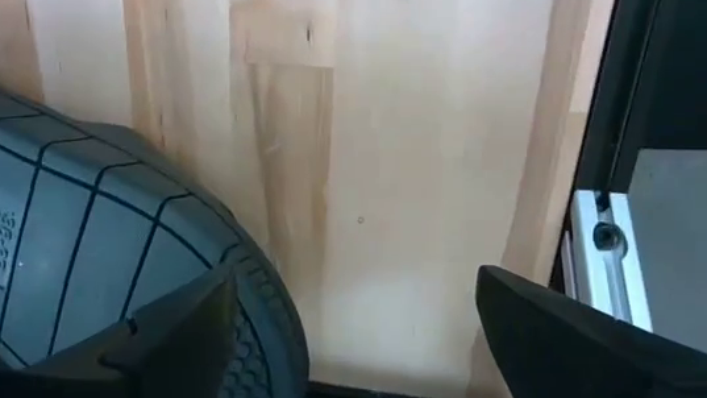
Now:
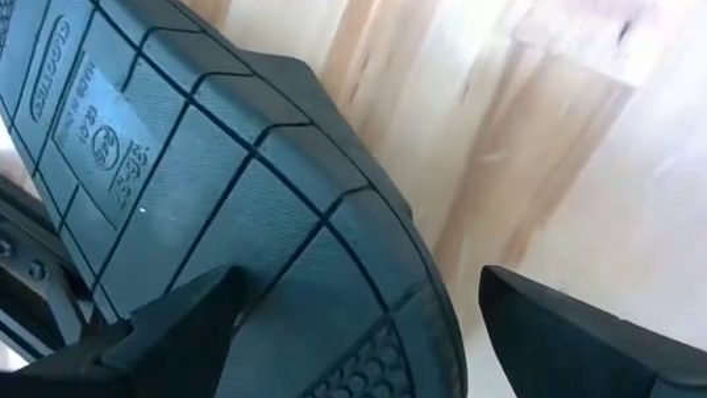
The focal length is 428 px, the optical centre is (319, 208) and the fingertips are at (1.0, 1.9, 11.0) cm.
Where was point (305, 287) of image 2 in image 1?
[156, 274]
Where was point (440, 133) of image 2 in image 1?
[233, 146]
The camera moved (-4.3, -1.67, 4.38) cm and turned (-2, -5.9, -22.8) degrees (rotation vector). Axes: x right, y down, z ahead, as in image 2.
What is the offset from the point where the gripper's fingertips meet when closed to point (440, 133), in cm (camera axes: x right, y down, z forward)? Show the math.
Same point in image 1: (233, 146)
Lens distortion: small
With the camera's turn undone = (233, 146) rotated by (2, 5.9, 22.8) degrees = (310, 112)
Disparity in x = 310 − 440 = -130 px
Pixels from centre = 310 − 319 = -9 px
Depth = (focal length × move right − pixels from centre × move ahead) / disparity = (428 × (-4.3) − (-9) × 4.38) / (-130) = (-1840.4 − (-39.42)) / (-130) = -1800.98 / (-130) = 13.9 cm
Right of the camera = (x − centre x) × depth / focal length = (440 − 319) × 13.9 / 428 = 3.9 cm
Down from the camera = (y − centre y) × depth / focal length = (133 − 208) × 13.9 / 428 = -2.4 cm
Offset = (right, down, depth) − fingertips = (3.9, -2.4, 13.9) − (1.0, 1.9, 11.0) = (2.9, -4.3, 2.9) cm
Would the fingertips close on that exact spot? no
